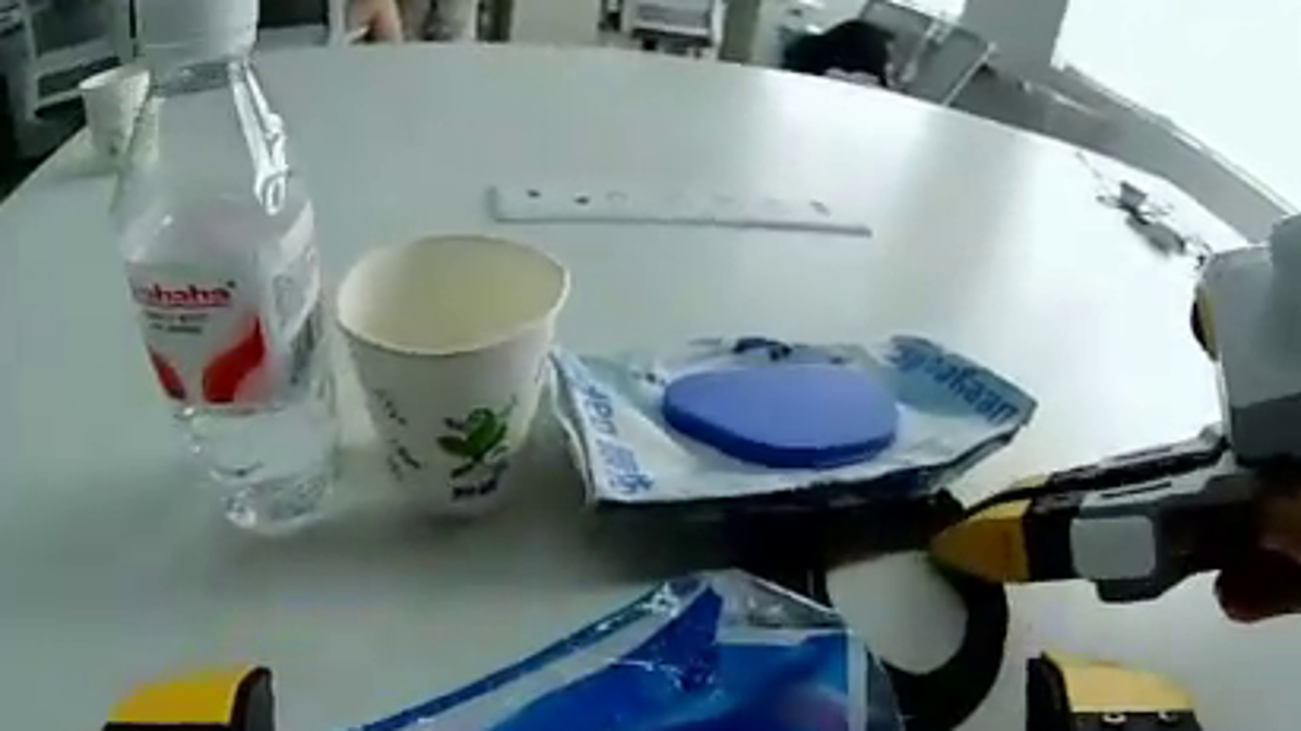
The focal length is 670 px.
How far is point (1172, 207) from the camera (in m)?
1.059
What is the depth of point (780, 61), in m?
2.651
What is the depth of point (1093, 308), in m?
0.483
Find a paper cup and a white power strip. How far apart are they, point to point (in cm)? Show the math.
Paper cup: pixel (447, 318), depth ~ 22.6 cm
White power strip: pixel (517, 200), depth ~ 43.5 cm
Difference in the image plane ~ 10.2 cm
Depth difference = 43.5 - 22.6 = 20.9 cm
Distance = sqrt(difference in the image plane**2 + depth difference**2) = sqrt(10.2**2 + 20.9**2) = 23.3 cm
